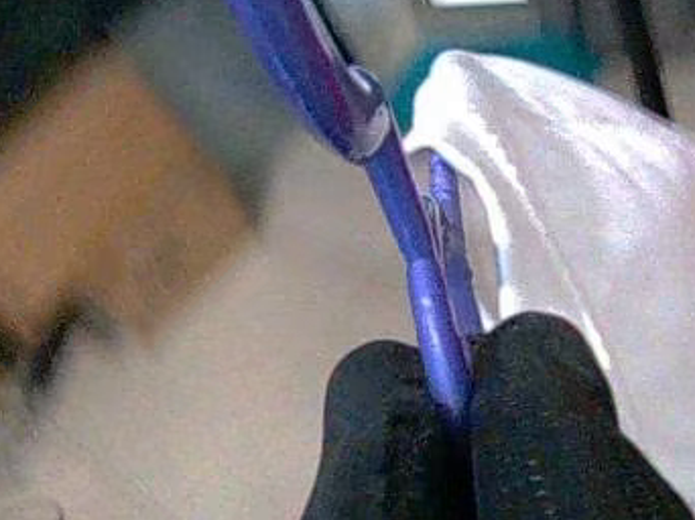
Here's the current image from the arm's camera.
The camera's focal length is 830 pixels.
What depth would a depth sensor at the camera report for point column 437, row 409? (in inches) 3 inches
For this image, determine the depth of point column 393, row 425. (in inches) 3 inches
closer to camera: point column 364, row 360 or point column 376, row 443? point column 376, row 443
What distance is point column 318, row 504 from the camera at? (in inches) 3 inches
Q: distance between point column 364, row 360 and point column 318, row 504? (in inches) 1 inch
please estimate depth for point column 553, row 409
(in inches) 3 inches
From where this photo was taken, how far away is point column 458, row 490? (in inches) 3 inches
